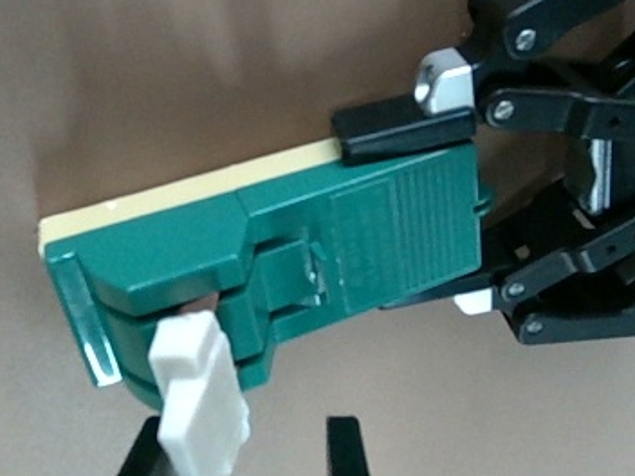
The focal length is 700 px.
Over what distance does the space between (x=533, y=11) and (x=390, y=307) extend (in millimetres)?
98

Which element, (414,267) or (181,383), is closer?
(181,383)

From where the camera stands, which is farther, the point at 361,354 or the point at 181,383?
the point at 361,354

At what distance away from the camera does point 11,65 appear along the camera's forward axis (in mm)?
171

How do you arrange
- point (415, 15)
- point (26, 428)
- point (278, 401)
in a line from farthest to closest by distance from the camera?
point (278, 401), point (26, 428), point (415, 15)

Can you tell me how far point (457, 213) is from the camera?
20.2 centimetres

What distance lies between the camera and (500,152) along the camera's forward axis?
23.2cm

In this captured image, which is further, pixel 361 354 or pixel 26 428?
pixel 361 354

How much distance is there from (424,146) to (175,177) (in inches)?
2.78

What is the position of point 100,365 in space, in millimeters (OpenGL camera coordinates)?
(-58, -34, -185)

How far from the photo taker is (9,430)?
0.219m

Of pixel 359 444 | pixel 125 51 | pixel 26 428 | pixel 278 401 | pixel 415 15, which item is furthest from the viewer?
pixel 278 401

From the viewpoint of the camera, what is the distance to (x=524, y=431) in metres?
0.301

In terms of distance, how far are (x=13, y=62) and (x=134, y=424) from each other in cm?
12.4

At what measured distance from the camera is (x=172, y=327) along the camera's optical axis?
0.155 m

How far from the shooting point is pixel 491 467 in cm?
30.5

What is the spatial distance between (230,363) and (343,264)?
47 millimetres

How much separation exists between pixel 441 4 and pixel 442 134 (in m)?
0.042

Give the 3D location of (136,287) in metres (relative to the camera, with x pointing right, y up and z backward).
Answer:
(-0.042, -0.011, -0.159)

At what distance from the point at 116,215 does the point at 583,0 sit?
133 millimetres

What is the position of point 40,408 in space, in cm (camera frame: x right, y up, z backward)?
(-8.7, -5.4, -21.9)

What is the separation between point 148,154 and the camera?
7.59 inches

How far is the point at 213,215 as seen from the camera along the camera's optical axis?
0.179 meters
